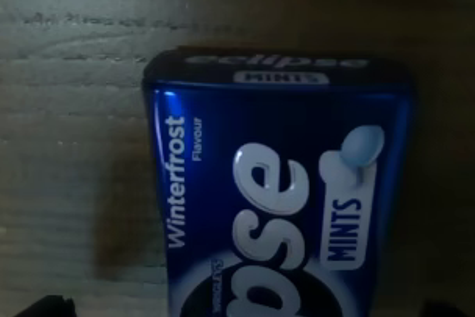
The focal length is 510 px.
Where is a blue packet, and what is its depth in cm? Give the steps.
Location: (278, 128)
Edges: (164, 234), (385, 234)
Size in the image = 385 − 164 = 221 px
Actual size ≈ 3.3 cm
Depth = focal length × actual size / size in the image = 510 × 3.3 / 221 = 7.6 cm
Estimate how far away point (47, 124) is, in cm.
9.4
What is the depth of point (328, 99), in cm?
6.9
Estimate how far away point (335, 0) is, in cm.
8.6
